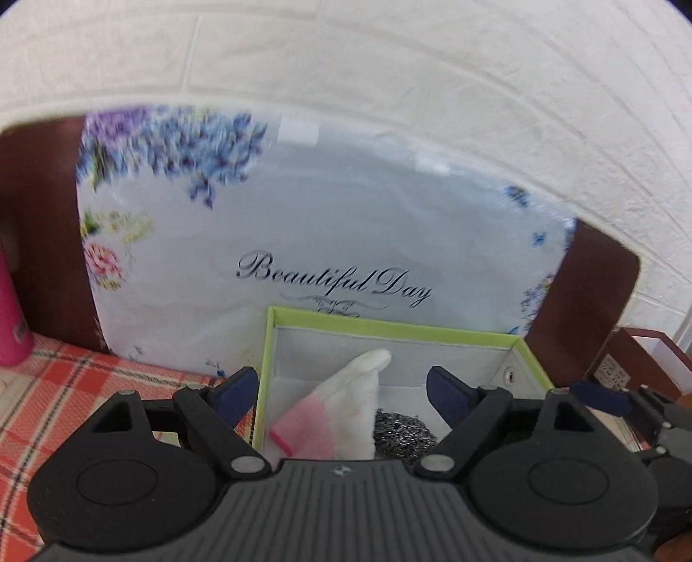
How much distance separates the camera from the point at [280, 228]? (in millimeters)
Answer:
About 248 mm
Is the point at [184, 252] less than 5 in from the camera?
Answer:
No
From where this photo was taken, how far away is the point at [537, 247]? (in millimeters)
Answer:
About 286 mm
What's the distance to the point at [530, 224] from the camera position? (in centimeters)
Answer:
About 27 cm
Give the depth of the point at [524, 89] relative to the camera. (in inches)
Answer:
About 9 in
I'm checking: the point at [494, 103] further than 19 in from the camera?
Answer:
No
